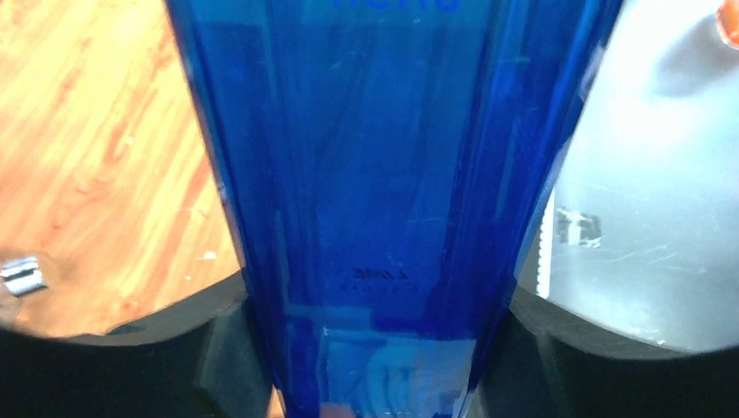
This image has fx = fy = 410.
- Estimate how far from the lens the spot at x=700, y=8 is. No need to be exact.
- 68 cm.
- is the spot at x=675, y=22 nearer to camera compared to the spot at x=388, y=86
Yes or no?
- No
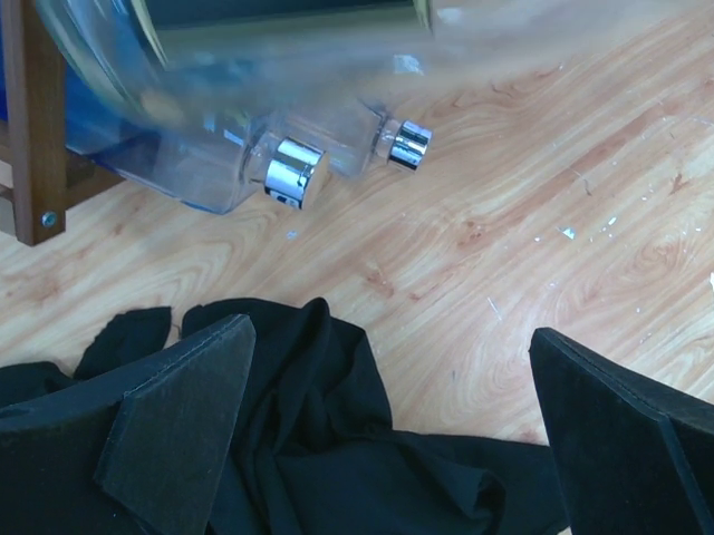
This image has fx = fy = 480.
- Estimate how far from the lens the spot at x=565, y=379 is. No need to be exact.
- 11 cm.
- is the spot at x=298, y=495 nearer to camera compared to the spot at x=408, y=366
Yes or no?
- Yes
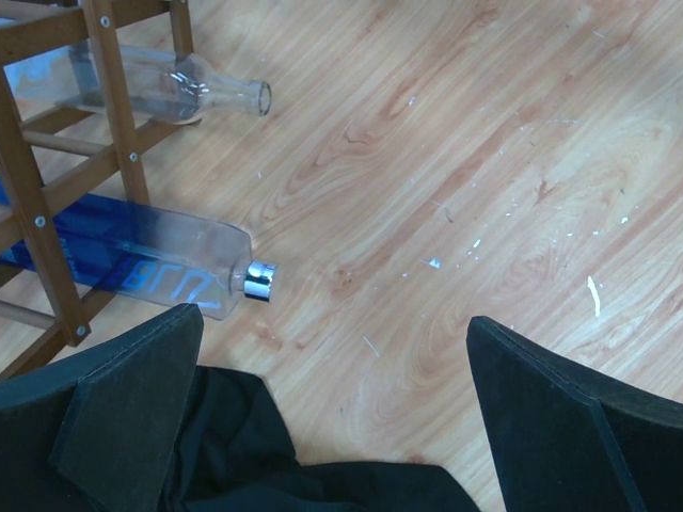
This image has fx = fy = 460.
- Estimate how far from the lens the spot at x=173, y=91 is. No need to be exact.
- 39 cm.
- is the spot at x=108, y=47 nearer to camera compared to the spot at x=295, y=323
Yes or no?
- Yes
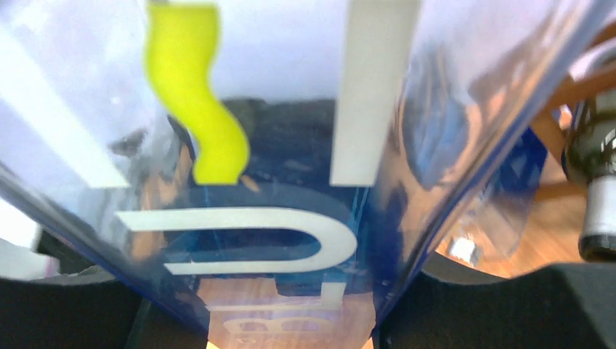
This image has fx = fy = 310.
- Estimate how far from the lens the spot at x=479, y=235 is. No need to be exact.
- 31 cm.
- is the spot at x=609, y=107 nearer to camera compared to the spot at x=179, y=182
Yes or no?
- No
